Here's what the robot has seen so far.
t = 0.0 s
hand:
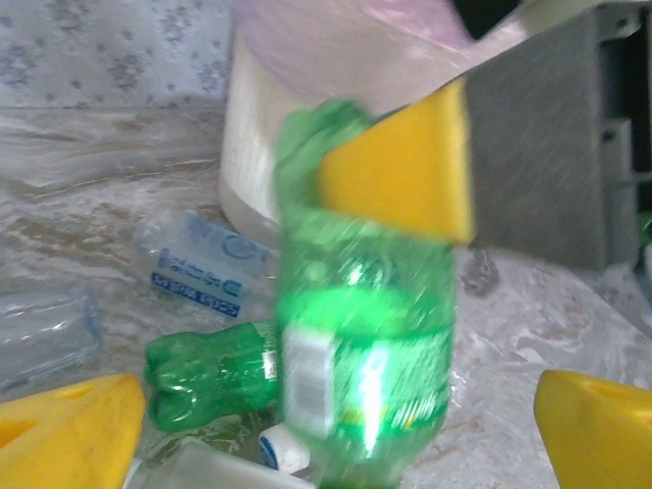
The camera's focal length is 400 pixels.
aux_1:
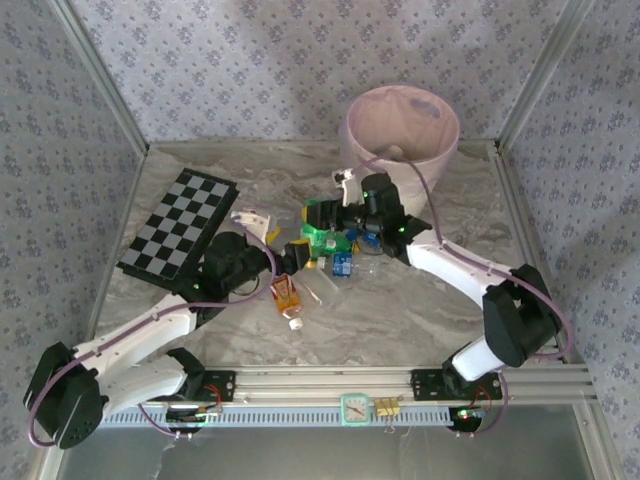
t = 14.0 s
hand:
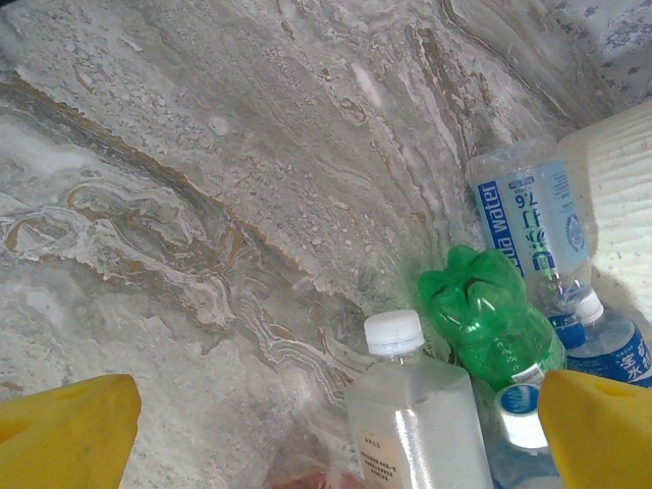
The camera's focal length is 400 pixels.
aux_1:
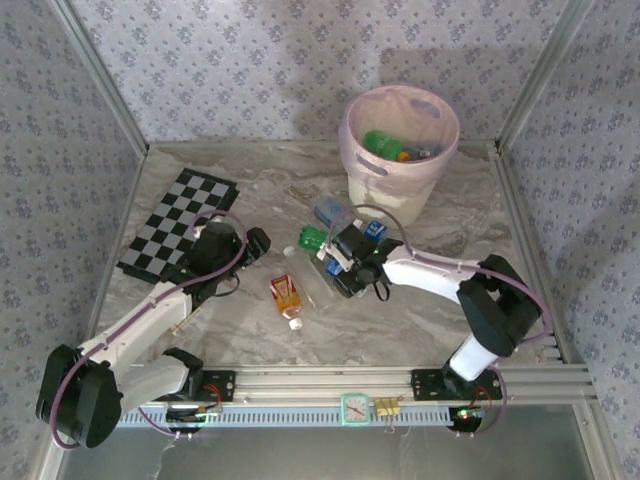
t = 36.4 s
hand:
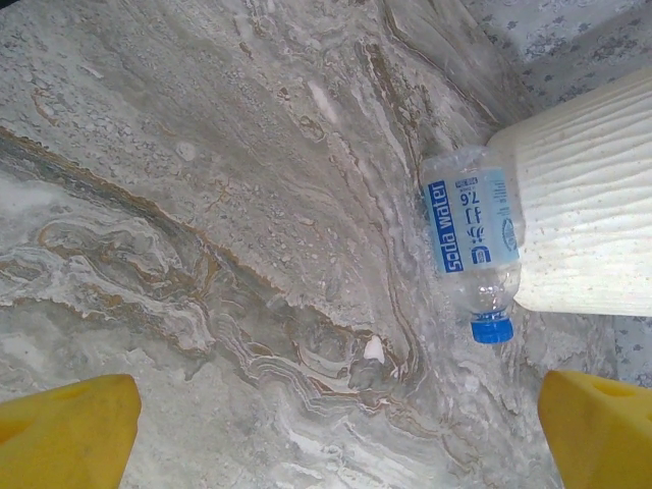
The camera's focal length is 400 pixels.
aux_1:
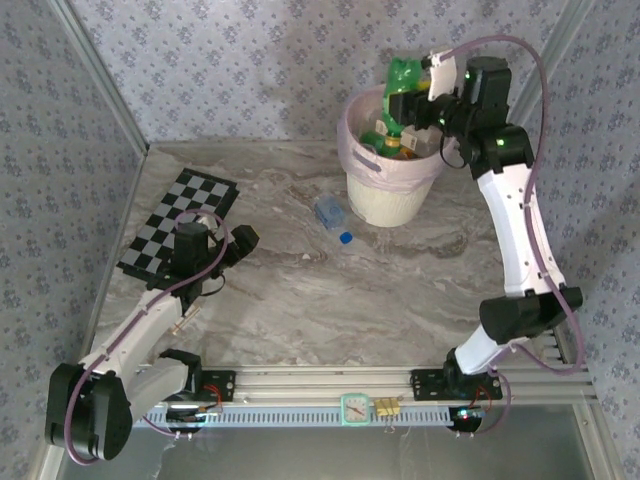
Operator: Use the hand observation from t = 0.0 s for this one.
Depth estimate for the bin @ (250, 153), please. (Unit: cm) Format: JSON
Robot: {"answer_cm": 35.3}
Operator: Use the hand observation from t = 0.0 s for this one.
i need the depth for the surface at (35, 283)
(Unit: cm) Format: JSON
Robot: {"answer_cm": 30.5}
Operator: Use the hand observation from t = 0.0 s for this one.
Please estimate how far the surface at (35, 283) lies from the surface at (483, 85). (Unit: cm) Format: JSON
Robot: {"answer_cm": 34.8}
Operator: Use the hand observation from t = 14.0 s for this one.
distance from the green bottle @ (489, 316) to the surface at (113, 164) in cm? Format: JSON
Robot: {"answer_cm": 20.9}
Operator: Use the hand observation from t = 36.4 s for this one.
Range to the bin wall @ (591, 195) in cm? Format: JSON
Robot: {"answer_cm": 32.9}
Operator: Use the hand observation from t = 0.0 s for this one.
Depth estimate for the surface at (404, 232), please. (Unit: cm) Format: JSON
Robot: {"answer_cm": 9.1}
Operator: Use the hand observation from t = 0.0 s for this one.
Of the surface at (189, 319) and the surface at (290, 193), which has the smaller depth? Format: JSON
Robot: {"answer": "surface at (290, 193)"}
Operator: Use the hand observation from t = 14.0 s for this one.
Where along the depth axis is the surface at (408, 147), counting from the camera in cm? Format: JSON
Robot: {"answer_cm": 28.6}
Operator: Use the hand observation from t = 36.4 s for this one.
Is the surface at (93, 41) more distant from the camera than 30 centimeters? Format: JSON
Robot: {"answer": false}
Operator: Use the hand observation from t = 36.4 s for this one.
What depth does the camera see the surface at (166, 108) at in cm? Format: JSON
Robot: {"answer_cm": 20.6}
